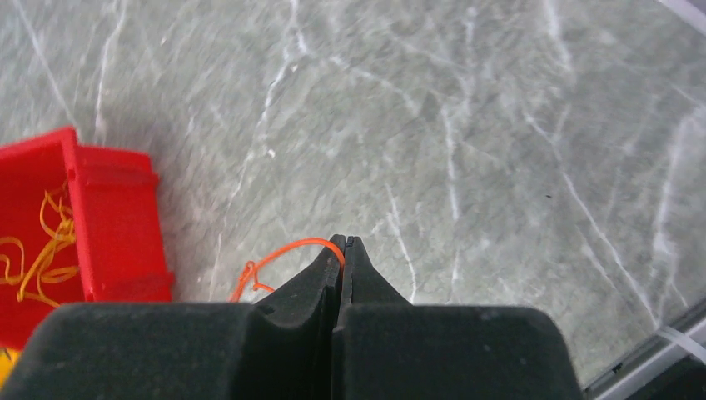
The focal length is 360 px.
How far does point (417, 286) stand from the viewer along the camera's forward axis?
0.885ft

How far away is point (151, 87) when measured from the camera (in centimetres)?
33.0

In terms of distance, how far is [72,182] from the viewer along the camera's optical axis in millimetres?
252

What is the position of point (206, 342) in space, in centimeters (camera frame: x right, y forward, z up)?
(-1.3, 3.1, -1.2)

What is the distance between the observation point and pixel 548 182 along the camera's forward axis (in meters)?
0.248

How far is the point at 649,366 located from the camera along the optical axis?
0.232 m

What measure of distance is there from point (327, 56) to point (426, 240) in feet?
0.539

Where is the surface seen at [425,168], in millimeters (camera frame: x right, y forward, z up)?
(49, 269, 22)

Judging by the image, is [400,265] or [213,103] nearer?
[400,265]

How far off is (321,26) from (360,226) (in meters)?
0.163

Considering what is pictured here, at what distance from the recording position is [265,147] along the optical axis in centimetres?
30.1

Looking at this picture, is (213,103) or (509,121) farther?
(213,103)

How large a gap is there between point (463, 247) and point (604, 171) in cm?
10.6

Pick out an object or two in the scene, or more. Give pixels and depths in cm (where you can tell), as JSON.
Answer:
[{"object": "orange cable", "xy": [278, 251]}, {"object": "red bin", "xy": [116, 226], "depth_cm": 27.8}]

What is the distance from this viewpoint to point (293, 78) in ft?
0.970

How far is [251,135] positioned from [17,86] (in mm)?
279

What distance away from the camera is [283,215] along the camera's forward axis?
0.297m

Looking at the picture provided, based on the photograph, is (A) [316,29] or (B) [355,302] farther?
(A) [316,29]
